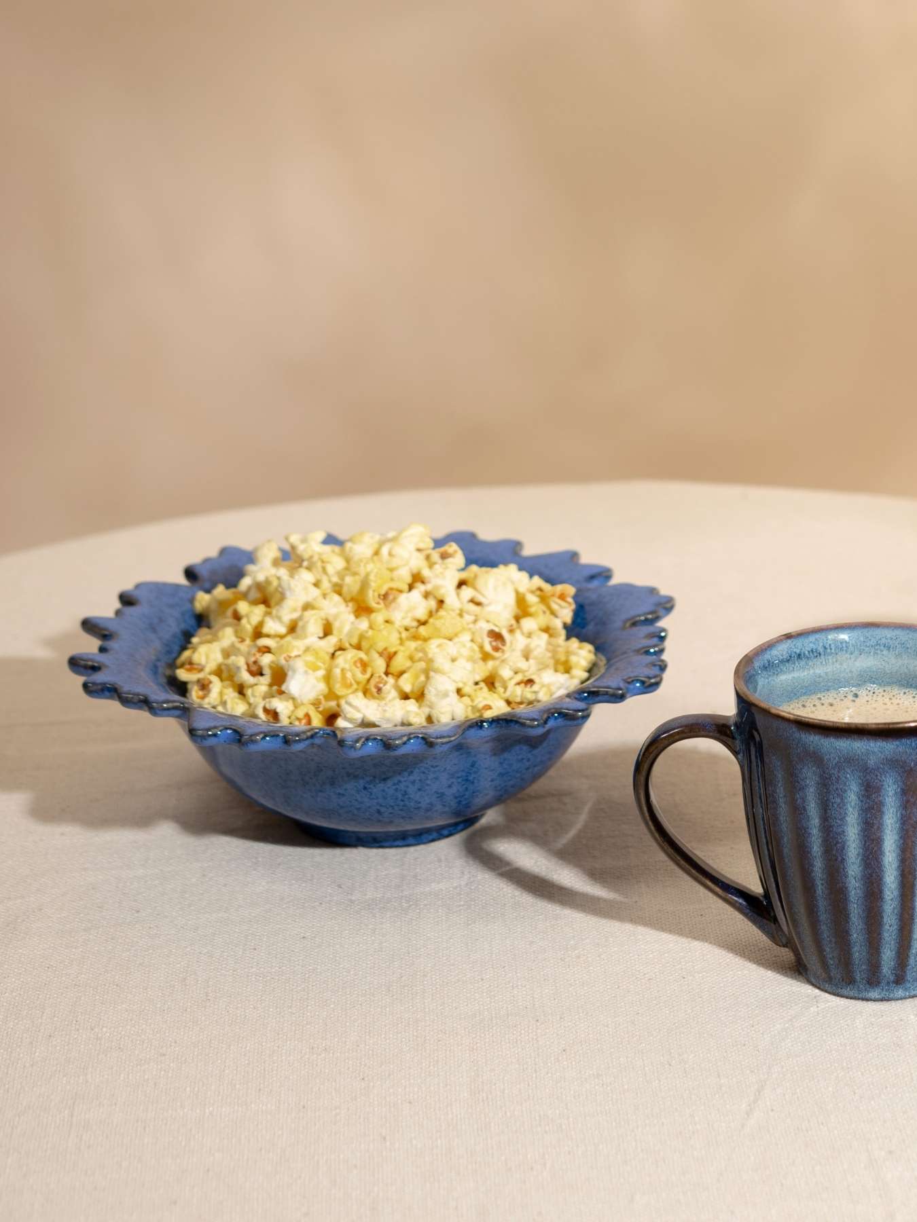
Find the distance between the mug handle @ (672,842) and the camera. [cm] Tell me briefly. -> Along the camera's viewing axis, the mug handle @ (672,842) is 75.5 cm out.
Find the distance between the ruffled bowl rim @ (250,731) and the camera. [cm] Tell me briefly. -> Along the camera's viewing axis, the ruffled bowl rim @ (250,731) is 75.4 cm out.
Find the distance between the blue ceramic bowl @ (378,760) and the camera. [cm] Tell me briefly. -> Along the camera's viewing axis, the blue ceramic bowl @ (378,760) is 78.0 cm out.
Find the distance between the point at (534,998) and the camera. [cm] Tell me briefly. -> Along the camera's viewing axis, the point at (534,998) is 73.8 cm out.
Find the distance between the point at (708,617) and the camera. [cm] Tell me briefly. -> Along the camera's viewing axis, the point at (708,617) is 105.4 cm out.
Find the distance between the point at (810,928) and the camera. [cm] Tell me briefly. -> Along the camera's viewing axis, the point at (810,928) is 72.1 cm out.
